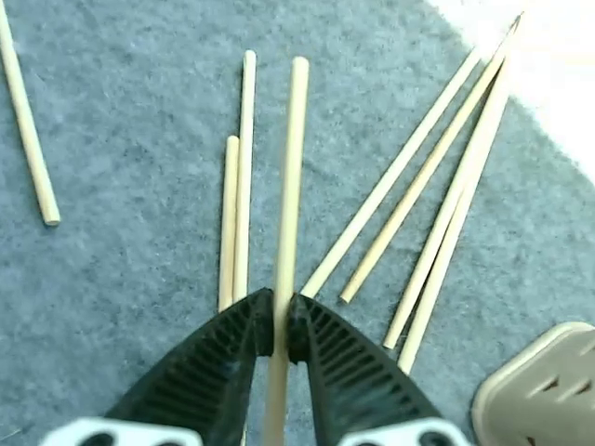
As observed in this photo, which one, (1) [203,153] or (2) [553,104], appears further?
(2) [553,104]

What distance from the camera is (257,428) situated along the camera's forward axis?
158 millimetres

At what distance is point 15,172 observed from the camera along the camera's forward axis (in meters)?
0.17

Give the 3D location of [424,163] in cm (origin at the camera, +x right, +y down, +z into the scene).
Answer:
(5.4, -2.8, 19.4)

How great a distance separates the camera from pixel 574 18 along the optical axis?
22.9 cm

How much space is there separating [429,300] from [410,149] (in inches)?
2.75

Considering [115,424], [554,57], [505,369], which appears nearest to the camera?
[115,424]

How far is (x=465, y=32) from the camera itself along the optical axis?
21.8cm

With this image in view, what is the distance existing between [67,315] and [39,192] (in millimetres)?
52

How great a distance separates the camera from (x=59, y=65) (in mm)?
190

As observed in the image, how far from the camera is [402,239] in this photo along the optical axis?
0.18 meters

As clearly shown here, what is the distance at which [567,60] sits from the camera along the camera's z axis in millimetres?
220

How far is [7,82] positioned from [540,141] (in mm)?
249

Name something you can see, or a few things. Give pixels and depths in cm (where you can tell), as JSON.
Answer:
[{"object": "pale wooden chopstick", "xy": [295, 166]}, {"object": "grey carpet", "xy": [112, 278], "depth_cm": 16.7}]

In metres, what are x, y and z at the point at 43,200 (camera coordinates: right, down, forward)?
(-0.108, -0.009, 0.171)

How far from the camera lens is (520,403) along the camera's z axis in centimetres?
14.5

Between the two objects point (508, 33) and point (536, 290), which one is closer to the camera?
point (536, 290)

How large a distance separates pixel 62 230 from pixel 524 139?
8.34 inches
